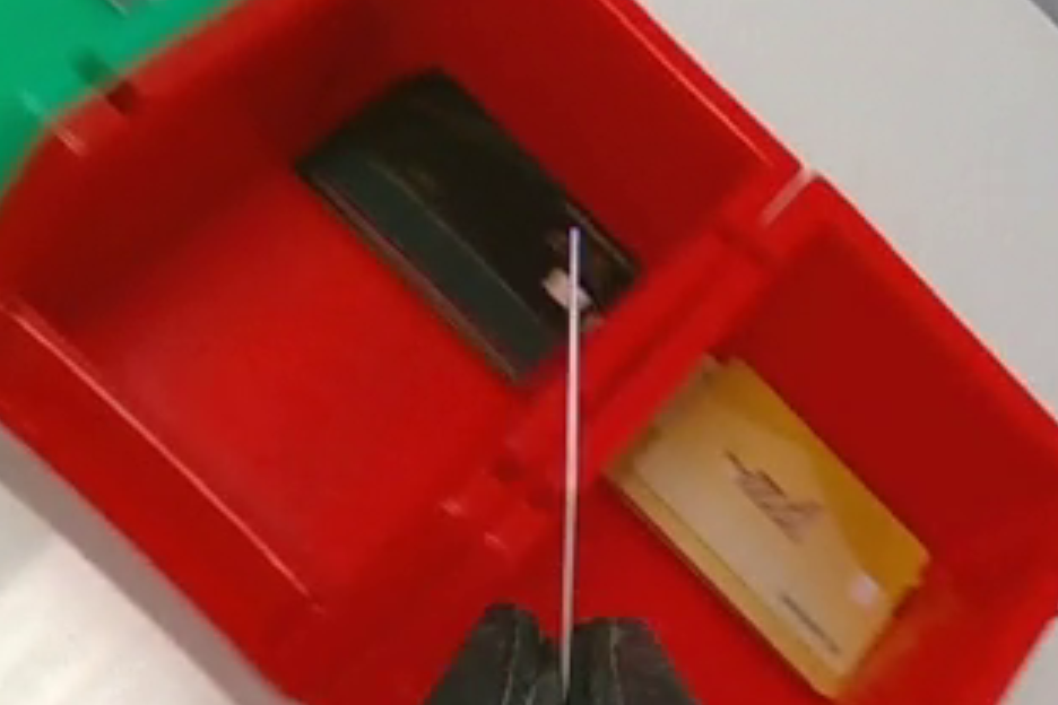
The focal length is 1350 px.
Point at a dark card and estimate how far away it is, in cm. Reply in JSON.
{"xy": [425, 174], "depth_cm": 37.0}
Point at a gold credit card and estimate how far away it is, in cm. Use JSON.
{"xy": [754, 499], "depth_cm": 37.8}
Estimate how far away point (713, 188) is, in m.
0.353
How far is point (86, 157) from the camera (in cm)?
26.6
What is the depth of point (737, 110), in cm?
33.9
